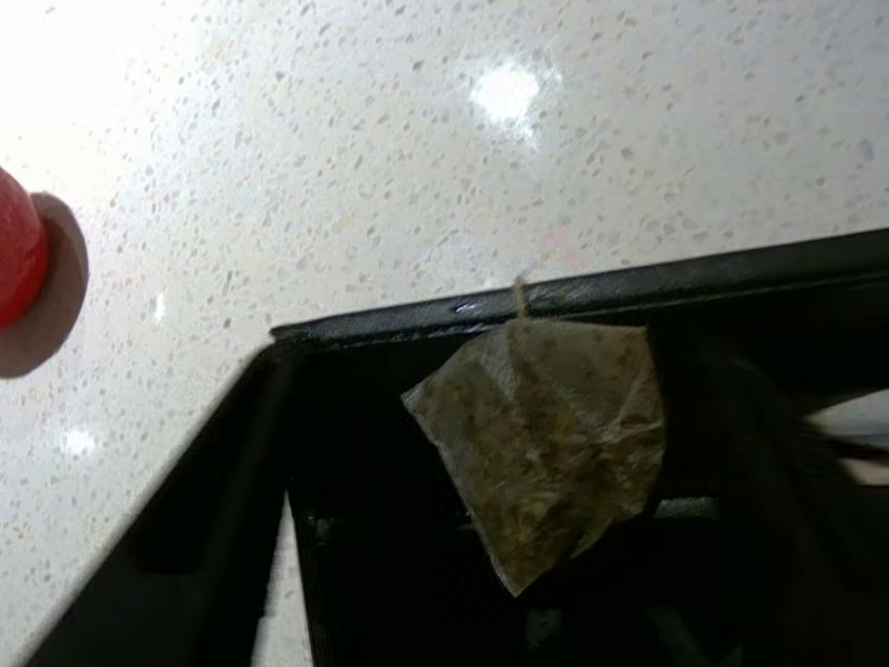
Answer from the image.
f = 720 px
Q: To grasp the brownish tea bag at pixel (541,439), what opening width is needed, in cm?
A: Approx. 3.9 centimetres.
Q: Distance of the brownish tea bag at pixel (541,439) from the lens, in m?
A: Approx. 0.112 metres.
